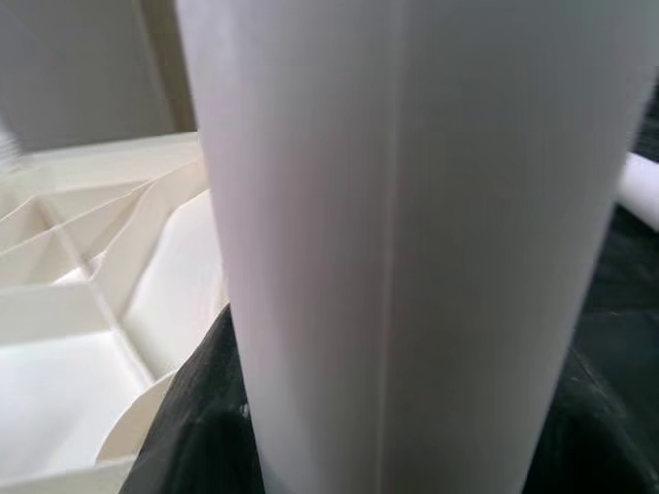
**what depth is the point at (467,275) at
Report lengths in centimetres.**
5.1

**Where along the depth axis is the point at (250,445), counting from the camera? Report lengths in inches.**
2.4

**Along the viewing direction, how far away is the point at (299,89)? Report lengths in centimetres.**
4.5

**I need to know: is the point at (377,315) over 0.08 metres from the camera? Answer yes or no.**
no

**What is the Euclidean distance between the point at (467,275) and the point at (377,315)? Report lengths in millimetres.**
12

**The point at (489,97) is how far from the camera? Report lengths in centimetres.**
4.3

